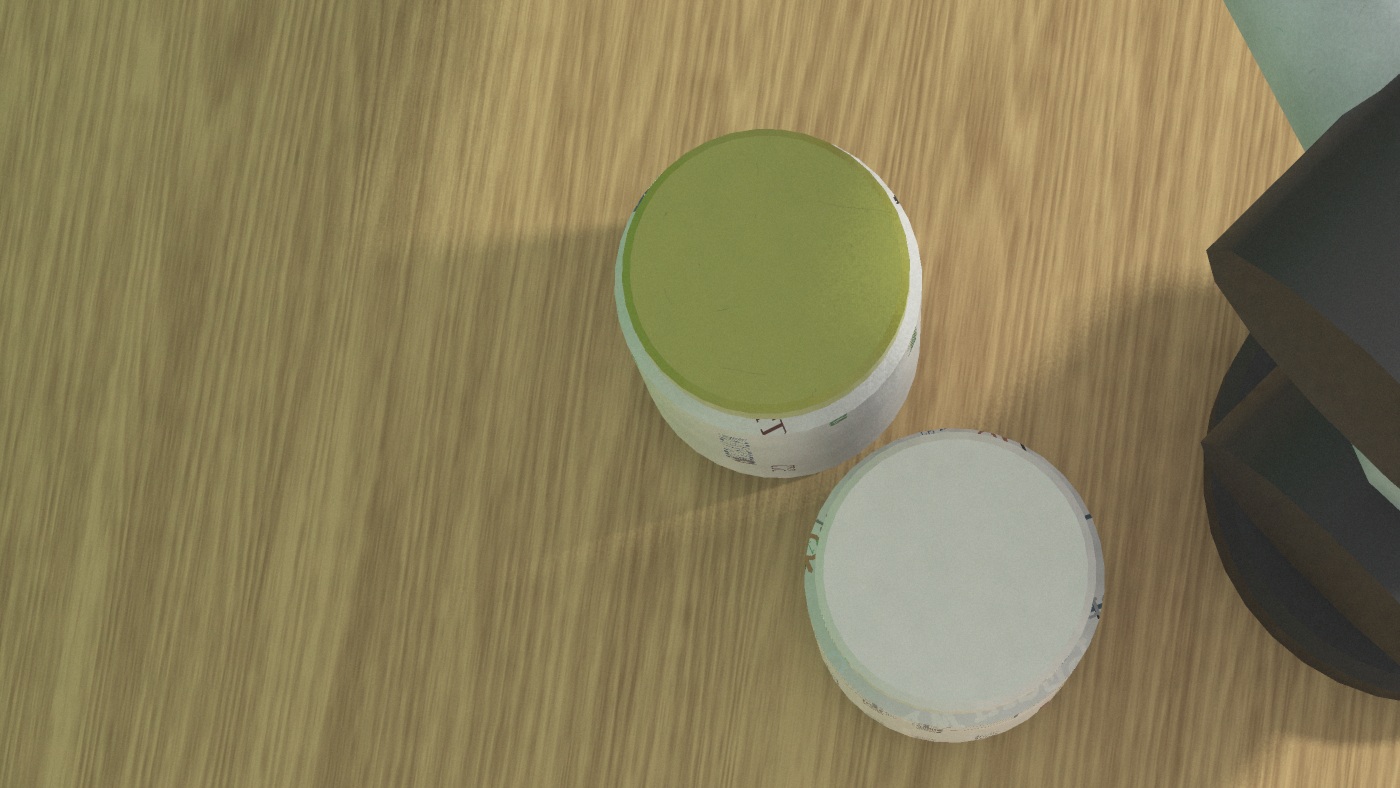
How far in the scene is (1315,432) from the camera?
977mm

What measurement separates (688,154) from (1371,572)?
186mm

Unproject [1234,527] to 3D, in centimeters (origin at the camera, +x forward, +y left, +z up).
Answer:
(107.7, -13.4, -3.3)

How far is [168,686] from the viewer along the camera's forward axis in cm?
111.8

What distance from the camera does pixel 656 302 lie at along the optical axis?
99.9cm

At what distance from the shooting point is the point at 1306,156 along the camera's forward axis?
2.651ft

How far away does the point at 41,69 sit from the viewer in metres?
1.140

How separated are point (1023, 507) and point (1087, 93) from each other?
0.164 meters

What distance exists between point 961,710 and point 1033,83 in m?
0.203

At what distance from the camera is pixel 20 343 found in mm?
1131

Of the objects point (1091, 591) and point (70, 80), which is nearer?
point (1091, 591)

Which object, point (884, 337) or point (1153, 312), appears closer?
point (884, 337)

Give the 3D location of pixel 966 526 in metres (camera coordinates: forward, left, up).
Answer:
(1.003, -0.062, -0.031)

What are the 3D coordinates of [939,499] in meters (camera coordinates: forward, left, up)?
(1.004, -0.056, -0.025)

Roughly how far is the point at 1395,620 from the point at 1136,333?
0.501 ft

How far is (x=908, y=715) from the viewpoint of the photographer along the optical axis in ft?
3.338

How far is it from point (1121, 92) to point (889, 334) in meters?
0.160

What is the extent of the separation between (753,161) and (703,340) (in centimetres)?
4.4

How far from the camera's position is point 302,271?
1130 millimetres

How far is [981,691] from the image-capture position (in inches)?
39.31
